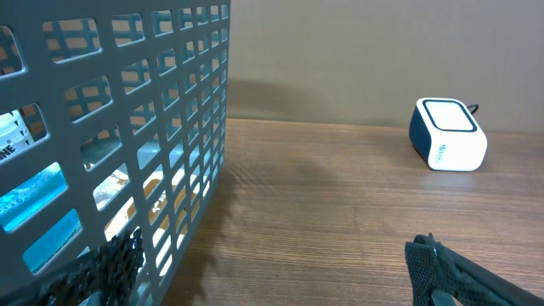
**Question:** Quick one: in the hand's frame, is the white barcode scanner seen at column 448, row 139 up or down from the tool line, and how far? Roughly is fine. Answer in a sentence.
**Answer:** The up/down offset of the white barcode scanner seen at column 448, row 139 from the tool axis, in the tool frame, is 0.10 m down.

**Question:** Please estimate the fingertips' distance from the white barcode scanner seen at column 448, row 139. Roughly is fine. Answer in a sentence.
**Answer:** Right now, the white barcode scanner seen at column 448, row 139 is 0.44 m from the gripper tips.

